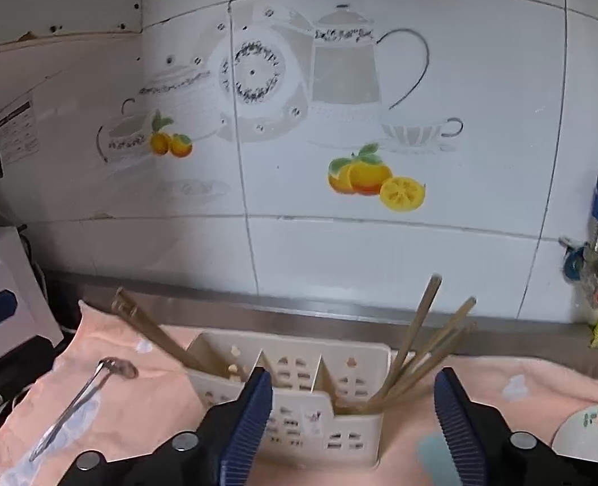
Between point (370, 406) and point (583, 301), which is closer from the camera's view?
point (370, 406)

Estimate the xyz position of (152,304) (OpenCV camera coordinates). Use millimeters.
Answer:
(-226, 86, 494)

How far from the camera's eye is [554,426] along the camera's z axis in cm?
30.2

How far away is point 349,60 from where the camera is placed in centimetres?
29.9

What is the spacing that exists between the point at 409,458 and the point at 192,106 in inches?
18.56

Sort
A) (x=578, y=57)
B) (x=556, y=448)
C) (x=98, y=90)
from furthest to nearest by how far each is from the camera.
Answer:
(x=98, y=90) → (x=556, y=448) → (x=578, y=57)

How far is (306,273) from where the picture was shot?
419 mm

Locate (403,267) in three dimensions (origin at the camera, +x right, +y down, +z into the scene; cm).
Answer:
(11.6, 2.6, 37.7)

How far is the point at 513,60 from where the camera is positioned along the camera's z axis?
0.247 metres

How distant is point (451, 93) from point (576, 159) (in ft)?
0.476

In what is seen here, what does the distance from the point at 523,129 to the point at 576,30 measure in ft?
0.420

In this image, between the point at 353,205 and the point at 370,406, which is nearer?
the point at 370,406

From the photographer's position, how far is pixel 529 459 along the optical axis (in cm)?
5.7

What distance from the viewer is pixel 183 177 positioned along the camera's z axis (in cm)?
41.2

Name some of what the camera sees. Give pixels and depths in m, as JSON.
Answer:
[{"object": "spoon", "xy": [71, 408], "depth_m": 0.405}, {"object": "holder", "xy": [295, 400], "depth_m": 0.276}]

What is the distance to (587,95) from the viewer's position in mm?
229

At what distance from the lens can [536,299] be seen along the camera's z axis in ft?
1.106

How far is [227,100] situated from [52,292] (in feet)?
1.817
